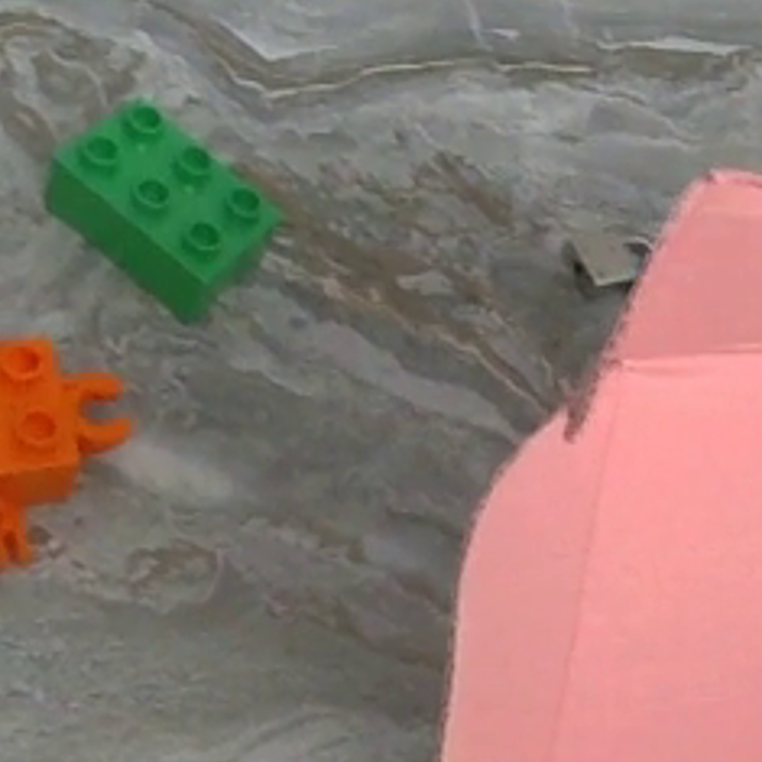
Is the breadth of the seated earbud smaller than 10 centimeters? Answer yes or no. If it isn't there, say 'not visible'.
not visible
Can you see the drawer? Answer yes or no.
No
